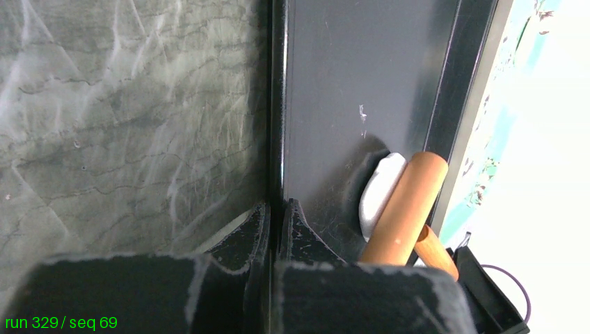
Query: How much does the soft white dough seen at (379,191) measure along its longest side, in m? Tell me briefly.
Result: I'd put the soft white dough seen at (379,191) at 0.068 meters.
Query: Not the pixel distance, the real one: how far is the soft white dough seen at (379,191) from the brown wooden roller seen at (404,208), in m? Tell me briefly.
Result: Around 0.022 meters, point to point.
